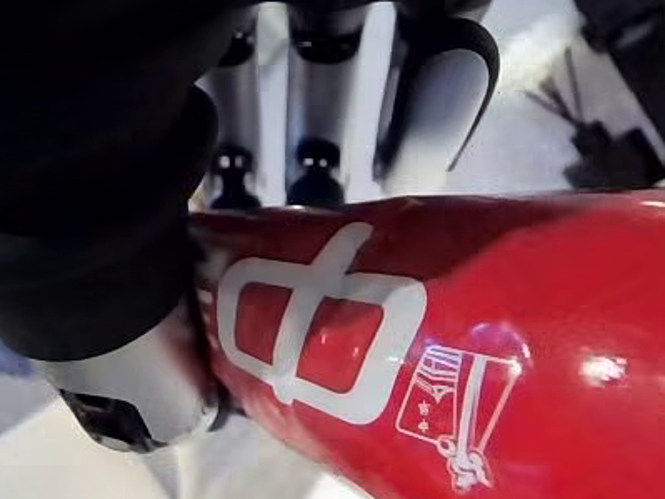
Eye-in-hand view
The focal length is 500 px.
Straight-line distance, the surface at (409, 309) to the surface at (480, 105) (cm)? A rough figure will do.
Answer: About 5 cm, straight-line.
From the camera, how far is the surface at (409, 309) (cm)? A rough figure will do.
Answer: About 6 cm.
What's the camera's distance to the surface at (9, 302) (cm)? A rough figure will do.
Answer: I'd say 6 cm.
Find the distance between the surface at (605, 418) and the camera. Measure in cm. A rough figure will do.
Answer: Roughly 5 cm from the viewpoint.
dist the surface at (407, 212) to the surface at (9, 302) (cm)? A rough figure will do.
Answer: Looks like 5 cm.
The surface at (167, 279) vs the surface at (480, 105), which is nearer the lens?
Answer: Going with the surface at (167, 279).
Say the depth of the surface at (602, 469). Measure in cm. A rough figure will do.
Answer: Maybe 5 cm.
